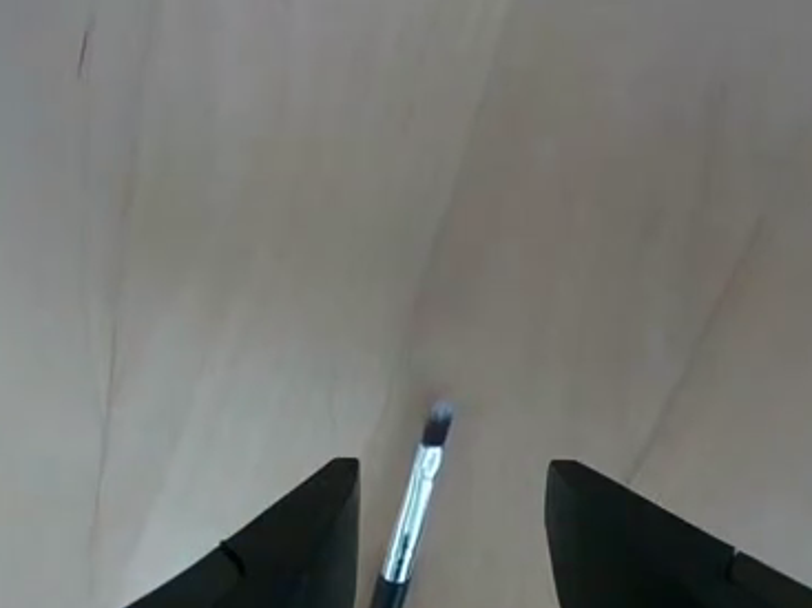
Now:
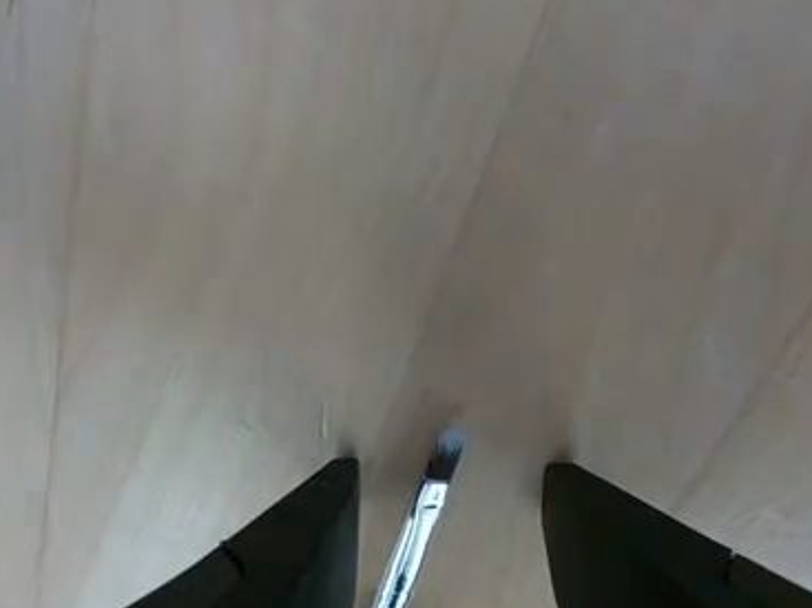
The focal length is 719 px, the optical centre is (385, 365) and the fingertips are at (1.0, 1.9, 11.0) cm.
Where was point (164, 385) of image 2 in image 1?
[197, 383]
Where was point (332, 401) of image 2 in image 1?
[339, 389]
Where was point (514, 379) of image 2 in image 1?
[488, 362]
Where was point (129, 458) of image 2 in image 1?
[168, 448]
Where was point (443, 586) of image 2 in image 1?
[444, 547]
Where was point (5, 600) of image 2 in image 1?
[59, 587]
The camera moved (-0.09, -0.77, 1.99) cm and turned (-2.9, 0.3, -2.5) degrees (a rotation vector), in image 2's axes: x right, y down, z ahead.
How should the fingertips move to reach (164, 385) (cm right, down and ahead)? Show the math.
Match in image 1: (197, 383)
Lens distortion: small
Without the rotation = (197, 383) rotated by (2.9, -0.3, 2.5) degrees = (193, 338)
Parallax in y = 338 - 385 = -47 px
Pixels from centre = 338 - 365 = -27 px
Depth = (focal length * move down - pixels from centre * move ahead) / parallax = (719 * (-0.77) - (-27) * 1.99) / (-47) = (-553.63 - (-53.73)) / (-47) = -499.9 / (-47) = 10.6 cm
Right of the camera = (x - centre x) * depth / focal length = (164 - 385) * 10.6 / 719 = -3.3 cm
Down from the camera = (y - centre y) * depth / focal length = (385 - 365) * 10.6 / 719 = 0.3 cm
From the fingertips = (right, down, depth) - fingertips = (-3.3, 0.3, 10.6) - (1.0, 1.9, 11.0) = (-4.3, -1.6, -0.4) cm
If I closed now, would that point be between the fingertips? maybe
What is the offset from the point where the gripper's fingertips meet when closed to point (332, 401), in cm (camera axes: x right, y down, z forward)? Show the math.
Match in image 1: (339, 389)
Lens distortion: small
Without the rotation = (339, 389) rotated by (2.9, -0.3, 2.5) degrees = (335, 350)
Parallax in y = 350 - 401 = -51 px
Pixels from centre = 350 - 365 = -15 px
Depth = (focal length * move down - pixels from centre * move ahead) / parallax = (719 * (-0.77) - (-15) * 1.99) / (-51) = (-553.63 - (-29.85)) / (-51) = -523.78 / (-51) = 10.3 cm
Right of the camera = (x - centre x) * depth / focal length = (332 - 385) * 10.3 / 719 = -0.8 cm
Down from the camera = (y - centre y) * depth / focal length = (401 - 365) * 10.3 / 719 = 0.5 cm
From the fingertips = (right, down, depth) - fingertips = (-0.8, 0.5, 10.3) - (1.0, 1.9, 11.0) = (-1.8, -1.4, -0.7) cm
If I closed now, would that point be between the fingertips? maybe
